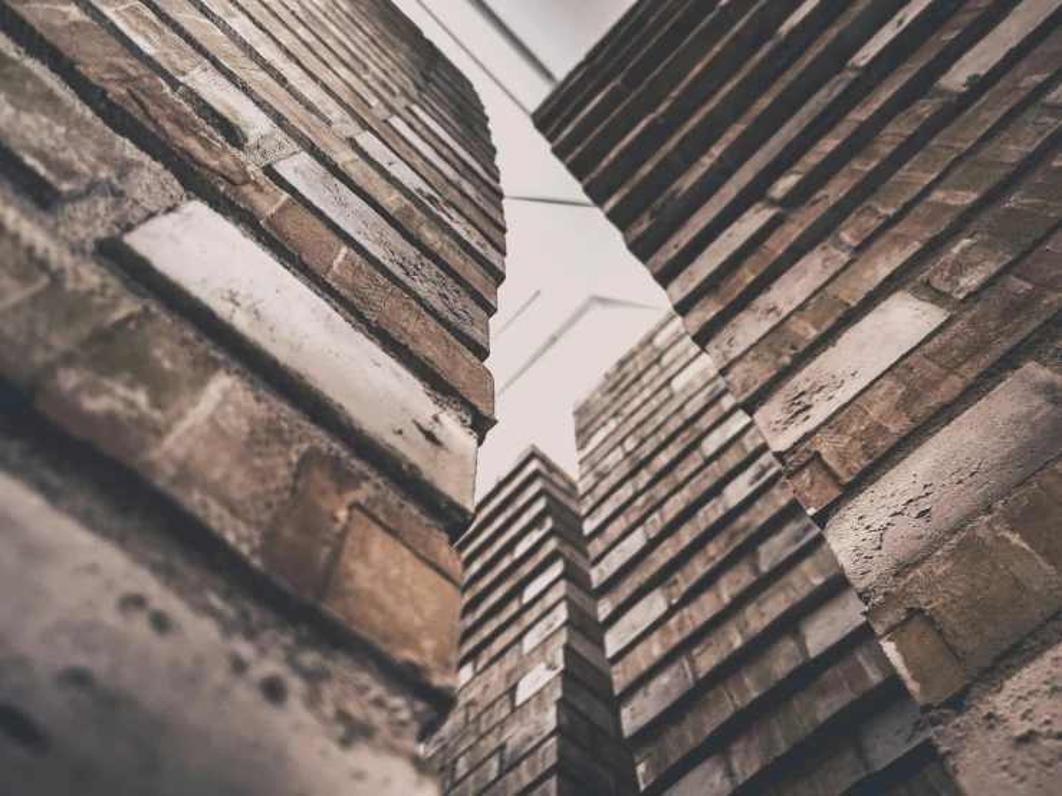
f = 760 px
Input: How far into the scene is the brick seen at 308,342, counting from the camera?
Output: 0.32 meters
